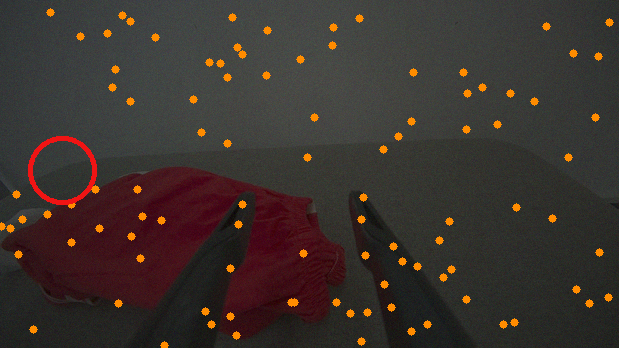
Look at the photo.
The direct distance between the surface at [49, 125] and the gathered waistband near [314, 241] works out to 94.6 centimetres.
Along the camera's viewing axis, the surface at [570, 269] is 19.8 centimetres out.
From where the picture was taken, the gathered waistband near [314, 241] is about 17.0 centimetres away.
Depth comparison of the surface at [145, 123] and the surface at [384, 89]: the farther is the surface at [145, 123].
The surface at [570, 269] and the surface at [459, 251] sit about 9.4 centimetres from each other.
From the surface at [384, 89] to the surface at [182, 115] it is 50.9 centimetres.
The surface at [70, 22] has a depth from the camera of 51.4 centimetres.
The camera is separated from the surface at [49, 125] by 65.8 centimetres.
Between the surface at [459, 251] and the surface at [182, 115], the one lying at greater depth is the surface at [182, 115].
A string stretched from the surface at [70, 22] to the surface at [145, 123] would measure 27.2 centimetres.
